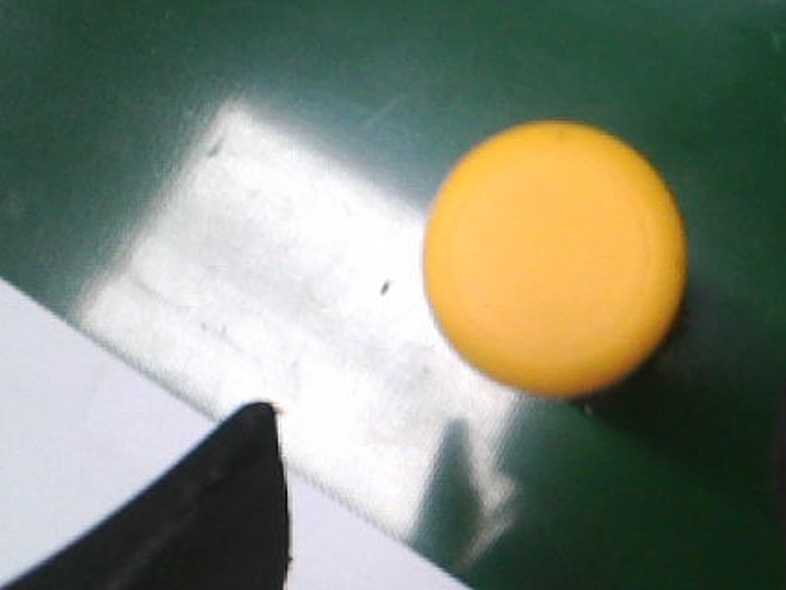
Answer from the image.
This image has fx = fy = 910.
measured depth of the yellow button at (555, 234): 12.6 cm
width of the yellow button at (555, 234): 3.7 cm
